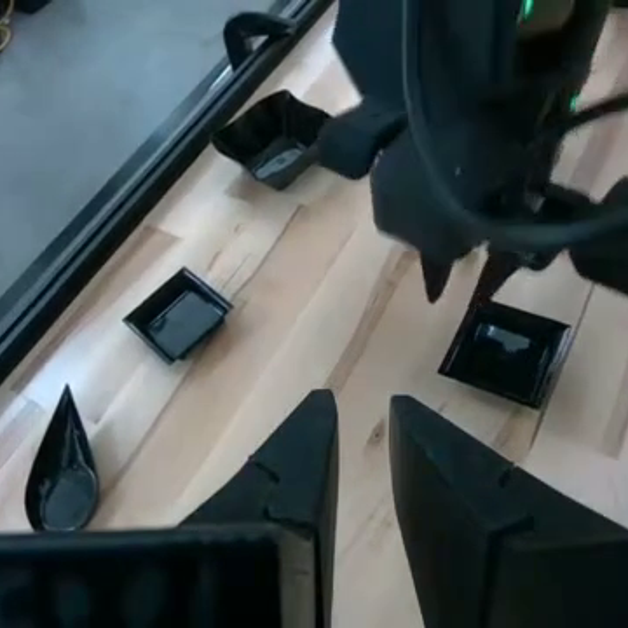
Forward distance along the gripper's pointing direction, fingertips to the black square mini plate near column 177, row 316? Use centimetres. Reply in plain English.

The gripper's remaining advance to be level with the black square mini plate near column 177, row 316 is 30.5 cm.

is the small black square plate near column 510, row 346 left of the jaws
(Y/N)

N

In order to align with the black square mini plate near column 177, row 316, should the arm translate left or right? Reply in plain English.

The black square mini plate near column 177, row 316 is positioned to the gripper's left.

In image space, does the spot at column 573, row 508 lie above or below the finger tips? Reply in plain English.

In the image, the spot at column 573, row 508 is below the finger tips.

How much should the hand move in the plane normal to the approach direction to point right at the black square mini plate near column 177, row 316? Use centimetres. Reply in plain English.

The in-plane displacement from the gripper axis to the black square mini plate near column 177, row 316 amounts to 11.6 cm to the left and 8.9 cm down.

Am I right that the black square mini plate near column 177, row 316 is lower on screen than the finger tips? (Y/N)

N.

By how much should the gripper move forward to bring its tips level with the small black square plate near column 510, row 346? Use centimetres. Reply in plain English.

The approach-axis offset between the TCP and the small black square plate near column 510, row 346 is 22.9 cm.

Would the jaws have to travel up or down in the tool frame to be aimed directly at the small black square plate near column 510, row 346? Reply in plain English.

To aim directly at the small black square plate near column 510, row 346, the end effector must shift, in its own frame, down.

